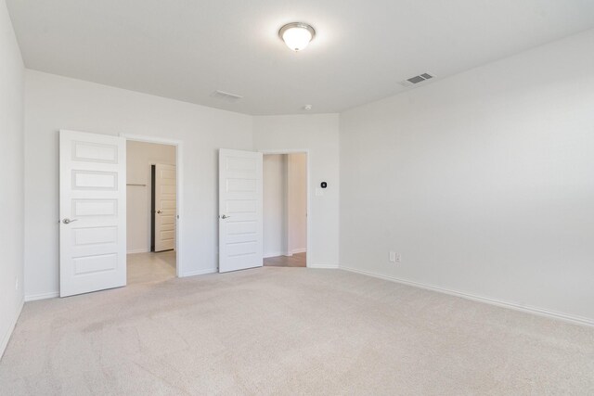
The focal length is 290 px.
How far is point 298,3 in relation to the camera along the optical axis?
229 centimetres

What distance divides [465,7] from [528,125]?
4.85 ft

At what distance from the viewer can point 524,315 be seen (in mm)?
2945

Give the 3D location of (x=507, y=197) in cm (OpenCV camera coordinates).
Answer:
(228, -1, 319)

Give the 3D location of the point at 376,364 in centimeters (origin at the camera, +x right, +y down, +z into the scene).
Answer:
(55, 117, 205)

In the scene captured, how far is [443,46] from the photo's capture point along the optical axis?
2.95 meters

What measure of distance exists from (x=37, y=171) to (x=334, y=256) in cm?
425

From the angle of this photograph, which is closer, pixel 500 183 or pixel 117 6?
pixel 117 6

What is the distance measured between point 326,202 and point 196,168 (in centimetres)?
222

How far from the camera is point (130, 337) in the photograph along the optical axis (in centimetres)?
246

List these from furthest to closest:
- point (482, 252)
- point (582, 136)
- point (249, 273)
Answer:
1. point (249, 273)
2. point (482, 252)
3. point (582, 136)

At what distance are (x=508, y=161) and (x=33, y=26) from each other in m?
4.77

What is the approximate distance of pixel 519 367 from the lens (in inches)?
80.0

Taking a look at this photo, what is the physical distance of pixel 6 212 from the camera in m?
2.35

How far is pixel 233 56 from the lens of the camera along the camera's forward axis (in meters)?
3.13

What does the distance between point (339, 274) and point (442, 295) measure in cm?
150

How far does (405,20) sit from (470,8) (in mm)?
495

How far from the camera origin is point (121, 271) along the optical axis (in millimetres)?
3893

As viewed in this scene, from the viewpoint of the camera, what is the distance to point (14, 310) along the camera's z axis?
8.78 feet

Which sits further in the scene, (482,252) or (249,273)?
(249,273)

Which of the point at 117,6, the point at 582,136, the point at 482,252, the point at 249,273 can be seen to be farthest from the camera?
the point at 249,273

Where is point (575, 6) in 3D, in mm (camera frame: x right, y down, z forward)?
(2265, -1553, 2387)

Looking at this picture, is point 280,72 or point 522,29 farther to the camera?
point 280,72
